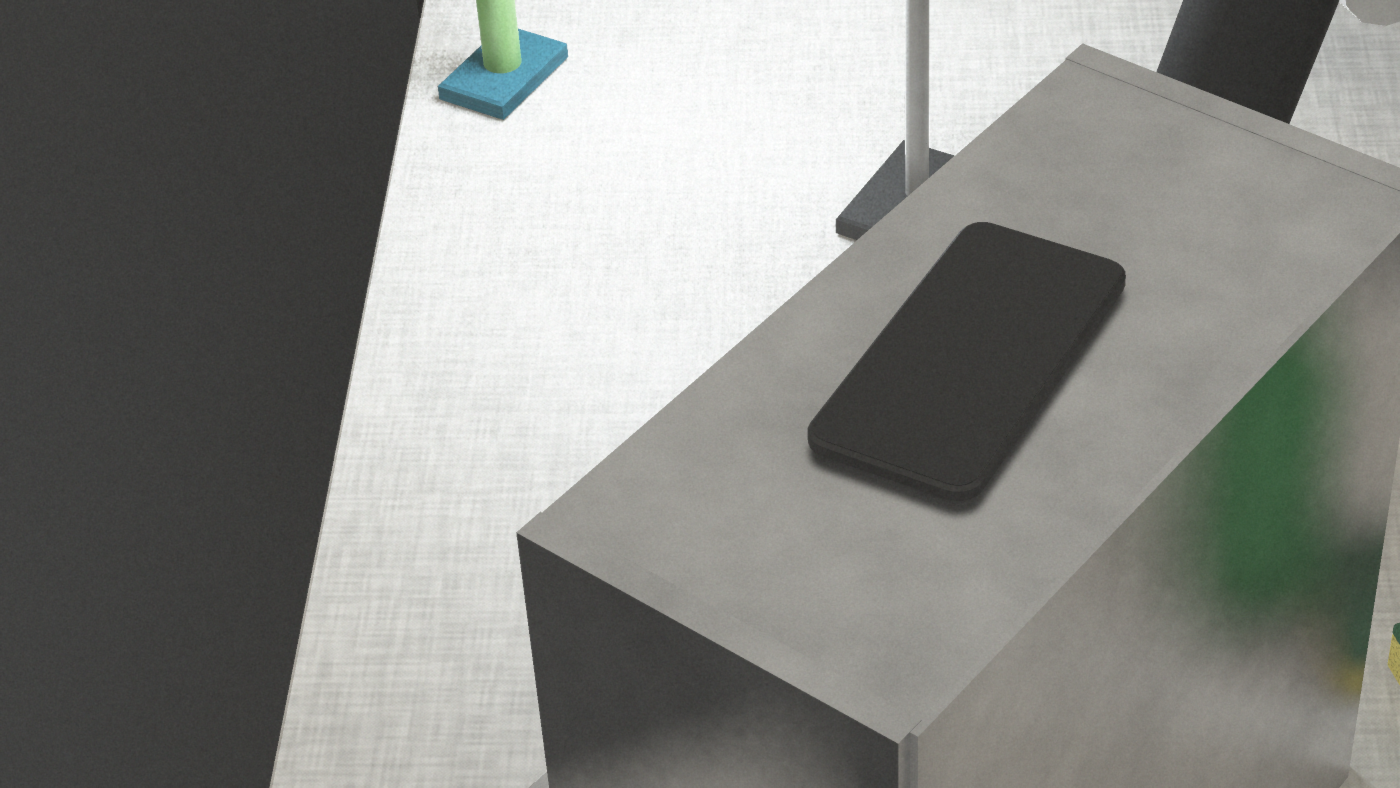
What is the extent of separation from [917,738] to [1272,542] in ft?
0.939

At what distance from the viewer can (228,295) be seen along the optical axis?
285.8 centimetres

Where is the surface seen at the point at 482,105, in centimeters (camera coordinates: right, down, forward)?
(-14.7, -19.5, 195.9)

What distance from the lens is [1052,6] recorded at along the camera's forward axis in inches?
79.81

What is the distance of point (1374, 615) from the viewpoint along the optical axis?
62.31 inches

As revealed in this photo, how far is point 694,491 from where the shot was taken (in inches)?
44.54

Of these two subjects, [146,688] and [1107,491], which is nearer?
[1107,491]

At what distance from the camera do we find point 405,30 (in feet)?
10.444

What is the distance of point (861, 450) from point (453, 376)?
0.671 m

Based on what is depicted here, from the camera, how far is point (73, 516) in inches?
103.72

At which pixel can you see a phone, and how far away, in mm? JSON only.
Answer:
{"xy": [967, 361], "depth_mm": 1168}

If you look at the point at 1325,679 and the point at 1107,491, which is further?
the point at 1325,679

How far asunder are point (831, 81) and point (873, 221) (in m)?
0.174

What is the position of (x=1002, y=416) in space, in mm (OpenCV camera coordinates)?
(119, 9, 1142)

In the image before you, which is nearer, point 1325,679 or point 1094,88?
point 1094,88

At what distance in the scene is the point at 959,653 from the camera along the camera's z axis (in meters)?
1.061

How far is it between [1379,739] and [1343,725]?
7.2 cm

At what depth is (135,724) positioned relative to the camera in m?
2.442
